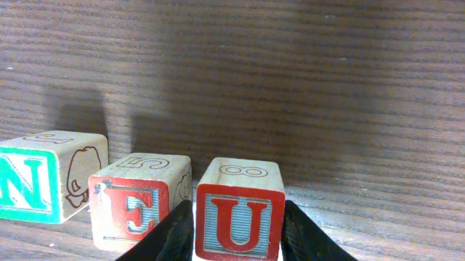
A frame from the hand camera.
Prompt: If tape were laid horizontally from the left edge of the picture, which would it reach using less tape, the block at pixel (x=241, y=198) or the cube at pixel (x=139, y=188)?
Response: the cube

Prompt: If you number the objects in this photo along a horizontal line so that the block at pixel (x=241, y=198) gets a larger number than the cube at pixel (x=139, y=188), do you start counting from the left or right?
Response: left

